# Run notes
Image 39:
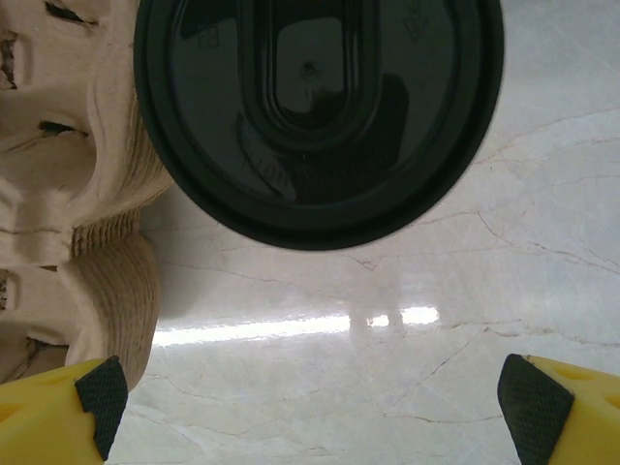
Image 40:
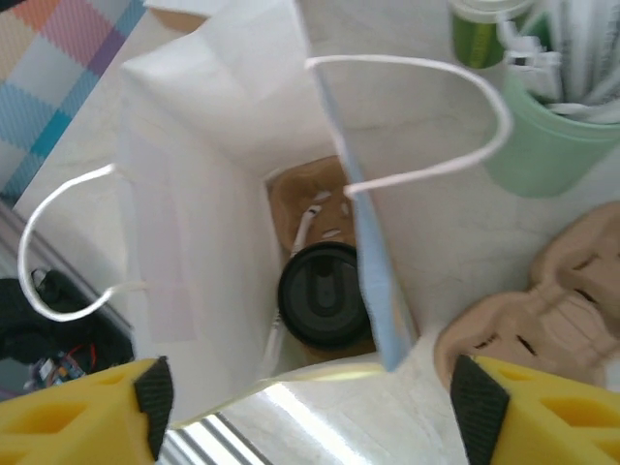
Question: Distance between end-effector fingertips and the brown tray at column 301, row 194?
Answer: 36.8 centimeters

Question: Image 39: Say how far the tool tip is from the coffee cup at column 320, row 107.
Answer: 6.4 centimeters

